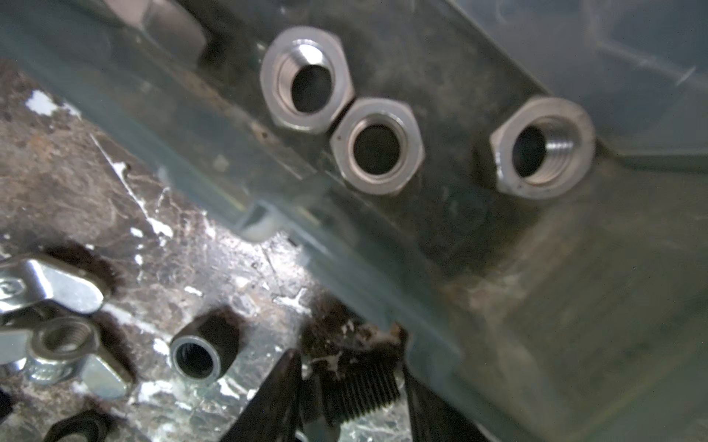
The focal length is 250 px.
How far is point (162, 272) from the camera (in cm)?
9.9
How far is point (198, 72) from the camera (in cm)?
7.9
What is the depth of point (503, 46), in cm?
6.7
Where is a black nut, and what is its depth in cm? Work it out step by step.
Location: (205, 346)
Opposite edges: (181, 330), (229, 367)
Apparent span = sqrt((229 - 181)**2 + (367 - 330)**2) = 61 px
Actual span ~ 2.2 cm
Depth = focal length * actual span / apparent span = 250 * 2.2 / 61 = 9.0 cm
